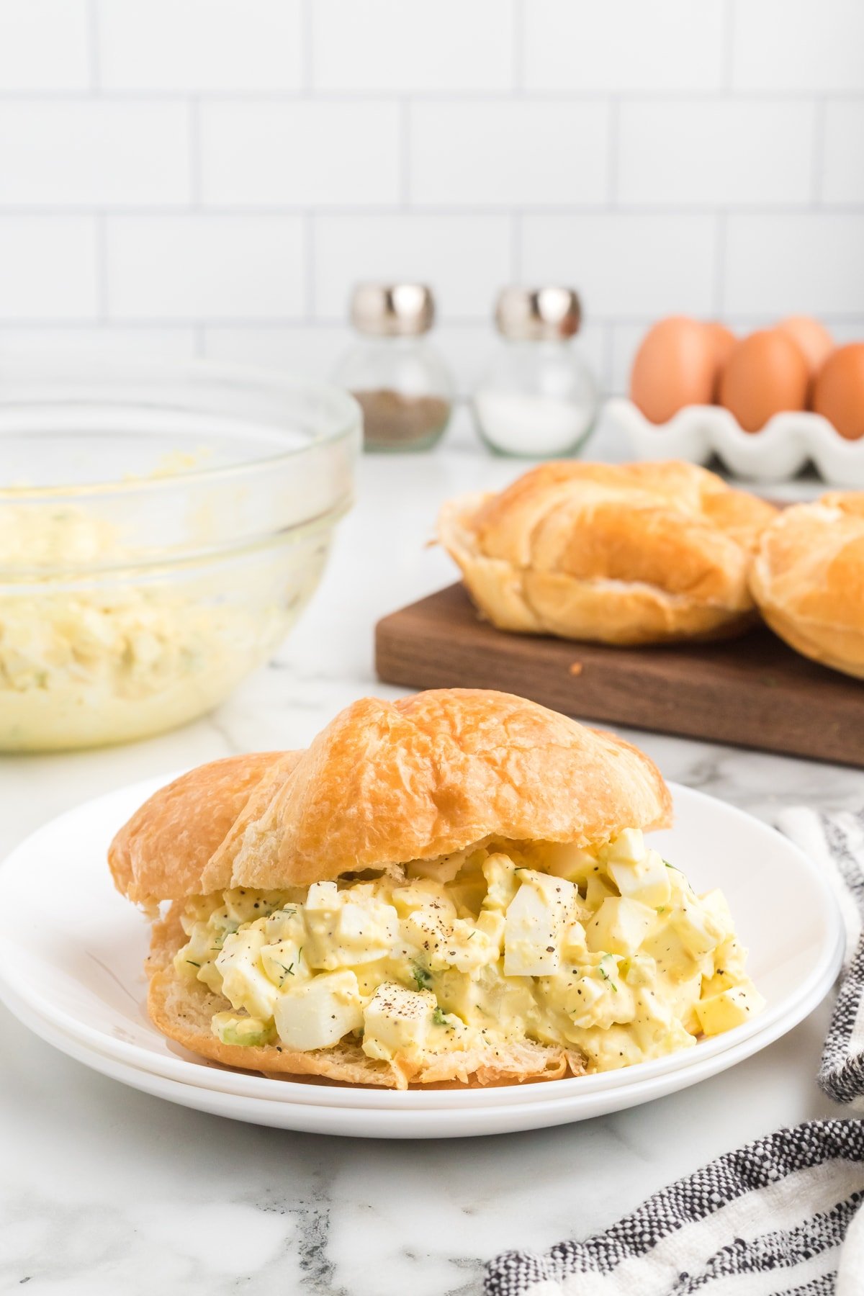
is the flaky croissant crust at column 389, row 797 more distant from the lens than the glass pepper shaker at column 397, row 369 -> nope
Is the separation between the croissant sandwich and the camera under 34 cm? -> nope
Can you measure the glass salt shaker at column 536, row 377 to the glass pepper shaker at column 397, row 369? A rough figure will do. -> Going straight from the glass salt shaker at column 536, row 377 to the glass pepper shaker at column 397, row 369 covers 7 cm.
Is pixel column 374, row 52 nearer the camera than pixel column 9, row 1065 is? -> nope
What's the range from the camera to the brown egg at column 763, row 379? A rough figure will do. -> Looking through the camera, the brown egg at column 763, row 379 is about 99 cm away.
I'd like the distance from the camera to the glass salt shaker at column 536, row 377. A rough figure will do. -> The camera depth at the glass salt shaker at column 536, row 377 is 104 cm.
How far is the flaky croissant crust at column 389, row 797 from pixel column 569, row 30? A rough figure will do. -> A straight line from the flaky croissant crust at column 389, row 797 to pixel column 569, row 30 would be 72 cm long.
